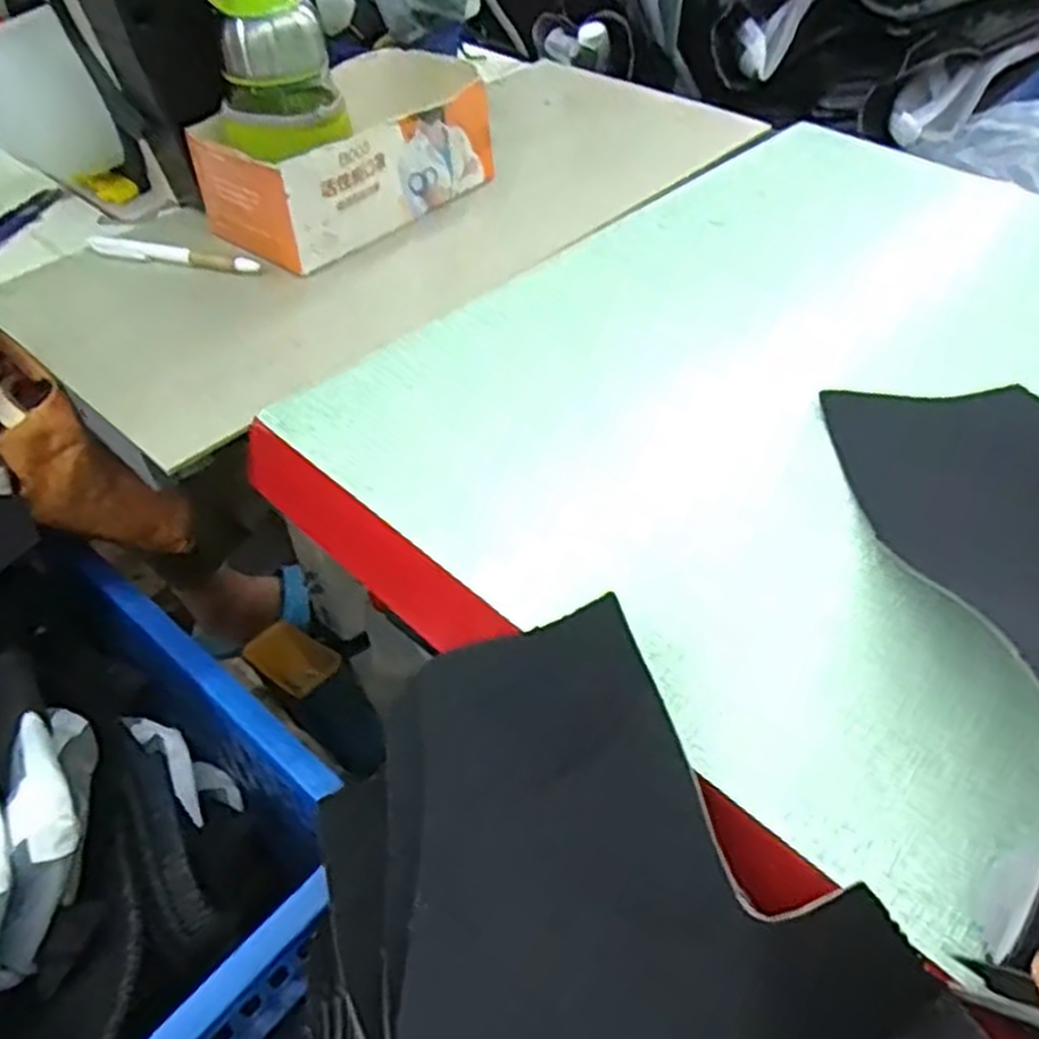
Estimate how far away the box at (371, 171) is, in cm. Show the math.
Edges: (207, 219), (488, 99)
Physical size ≈ 21.8 cm
Size in pixels = √((488 − 207)² + (219 − 99)²) = 306 px
Focal length ≈ 860 px
Depth = focal length × physical size / size in pixels = 860 × 21.8 / 306 = 61.3 cm
